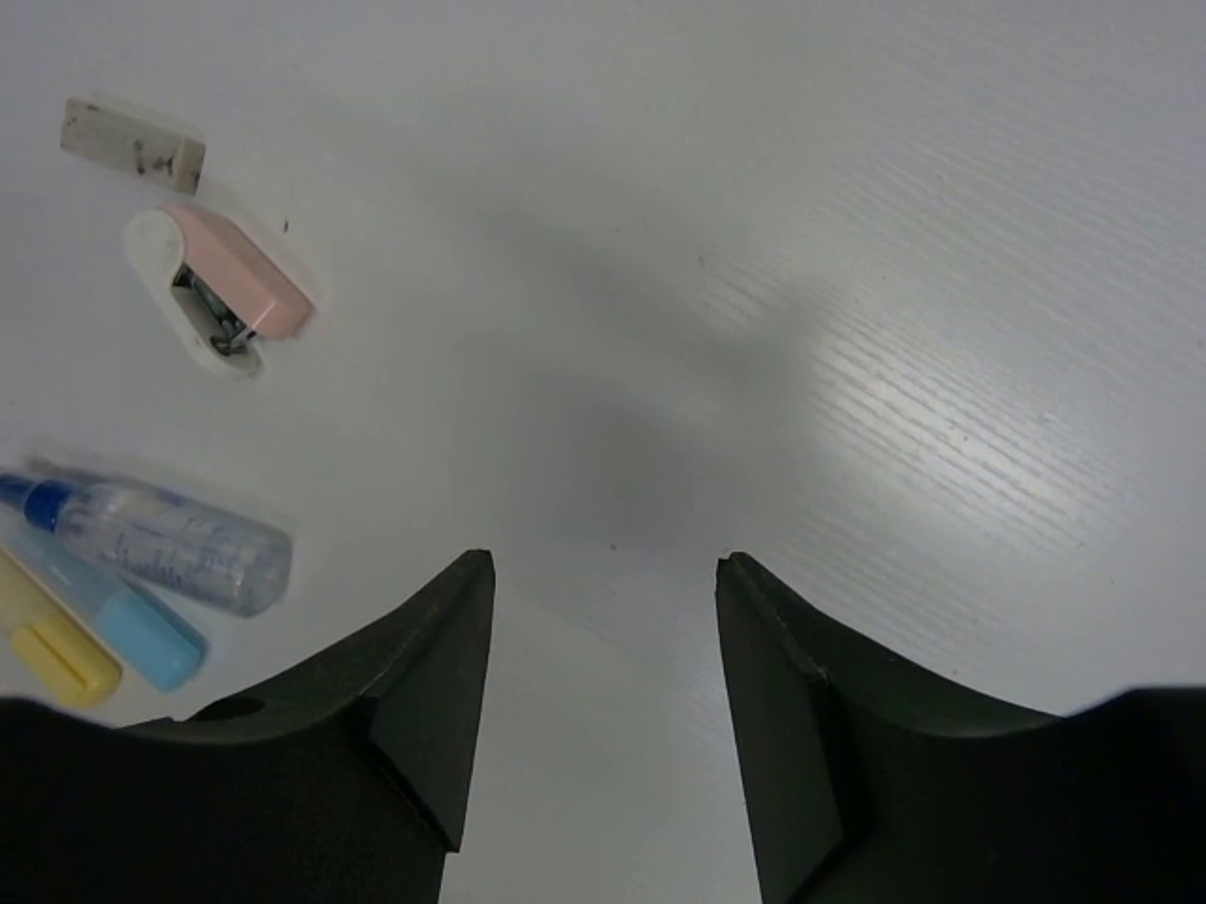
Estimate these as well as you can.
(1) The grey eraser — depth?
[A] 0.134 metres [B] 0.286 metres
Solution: [B] 0.286 metres
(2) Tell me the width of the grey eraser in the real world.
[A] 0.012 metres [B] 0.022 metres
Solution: [B] 0.022 metres
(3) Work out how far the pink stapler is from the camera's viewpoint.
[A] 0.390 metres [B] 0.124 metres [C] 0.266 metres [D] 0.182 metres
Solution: [C] 0.266 metres
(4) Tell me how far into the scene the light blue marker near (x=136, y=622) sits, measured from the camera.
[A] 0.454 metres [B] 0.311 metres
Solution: [B] 0.311 metres
